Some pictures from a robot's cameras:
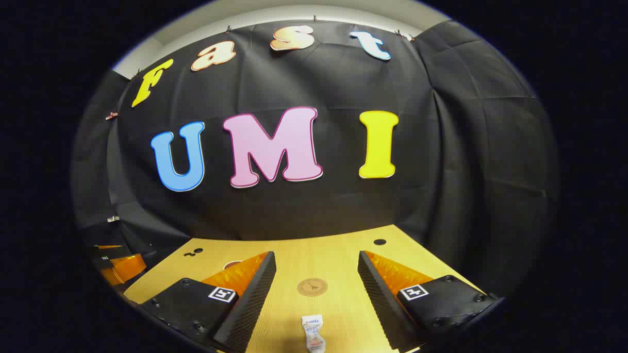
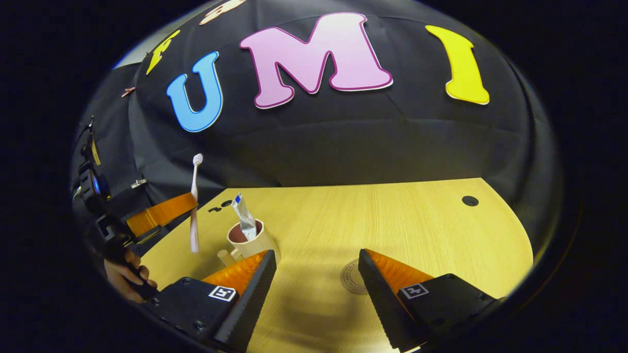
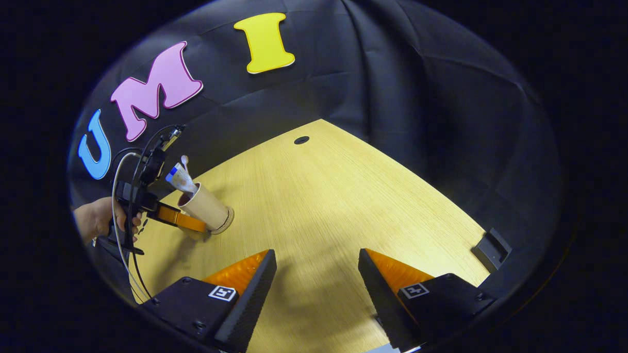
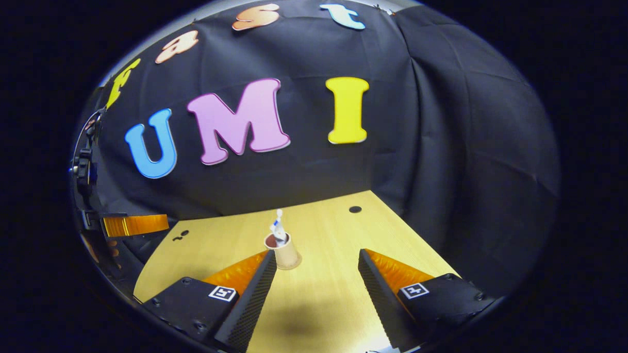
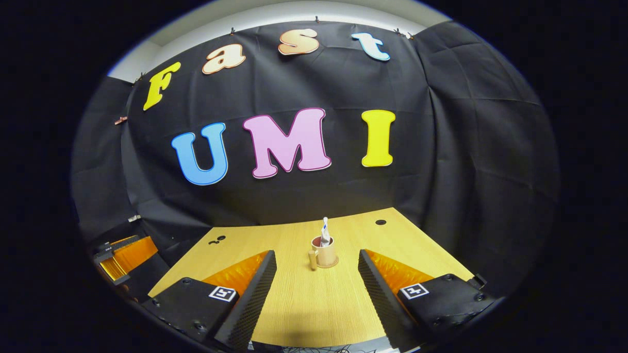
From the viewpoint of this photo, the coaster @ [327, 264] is 51.2 cm away.
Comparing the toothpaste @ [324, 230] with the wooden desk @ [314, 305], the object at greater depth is the toothpaste.
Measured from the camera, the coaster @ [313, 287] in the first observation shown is 39.3 cm away.
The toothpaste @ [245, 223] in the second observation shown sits 26.1 cm from the camera.
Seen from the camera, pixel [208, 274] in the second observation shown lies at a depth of 25.8 cm.
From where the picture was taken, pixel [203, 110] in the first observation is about 51.5 cm away.
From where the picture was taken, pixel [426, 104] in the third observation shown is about 41.0 cm away.
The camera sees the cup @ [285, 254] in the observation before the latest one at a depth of 41.2 cm.
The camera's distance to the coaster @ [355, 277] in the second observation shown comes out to 23.3 cm.
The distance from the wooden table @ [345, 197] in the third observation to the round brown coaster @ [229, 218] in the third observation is 26.9 cm.
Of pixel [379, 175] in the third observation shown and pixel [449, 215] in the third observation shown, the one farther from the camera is pixel [379, 175] in the third observation shown.
